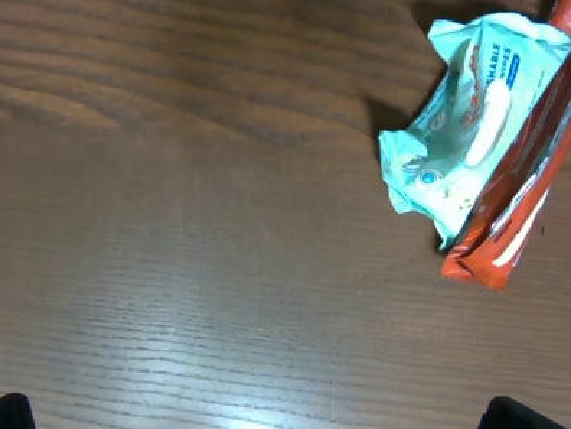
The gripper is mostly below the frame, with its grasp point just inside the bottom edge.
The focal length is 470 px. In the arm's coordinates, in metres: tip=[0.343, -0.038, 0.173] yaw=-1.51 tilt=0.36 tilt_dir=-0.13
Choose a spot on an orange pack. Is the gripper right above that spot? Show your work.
Orange pack: pixel (482, 260)
Going straight down, the gripper lands at: (229, 281)
Error right in the picture ~ 0.140 m
Error up in the picture ~ 0.016 m
Picture right, in the arm's axes = (cos(yaw), sin(yaw)) = (cos(-1.51), sin(-1.51)) = (0.061, -0.998)
Picture up, in the arm's axes = (-sin(yaw), cos(yaw)) = (0.998, 0.061)
Move = error right * picture right + error up * picture up = 0.140 * (0.061, -0.998) + 0.016 * (0.998, 0.061) = (0.025, -0.139) m
Target = tip + move = (0.343, -0.038) + (0.025, -0.139) = (0.368, -0.177) m
Distance to move = sqrt(0.025**2 + (-0.139)**2) = 0.141 m
Lined up (within 0.02 m)? 0.141 >= 0.02, so no
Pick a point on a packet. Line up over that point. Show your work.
Packet: pixel (503, 52)
Going straight down, the gripper lands at: (229, 281)
Error right in the picture ~ 0.133 m
Error up in the picture ~ 0.120 m
Picture right, in the arm's axes = (cos(yaw), sin(yaw)) = (cos(-1.51), sin(-1.51)) = (0.061, -0.998)
Picture up, in the arm's axes = (-sin(yaw), cos(yaw)) = (0.998, 0.061)
Move = error right * picture right + error up * picture up = 0.133 * (0.061, -0.998) + 0.120 * (0.998, 0.061) = (0.128, -0.125) m
Target = tip + move = (0.343, -0.038) + (0.128, -0.125) = (0.471, -0.163) m
Distance to move = sqrt(0.128**2 + (-0.125)**2) = 0.179 m
Lined up before moving (within 0.02 m)? 0.179 >= 0.02, so no
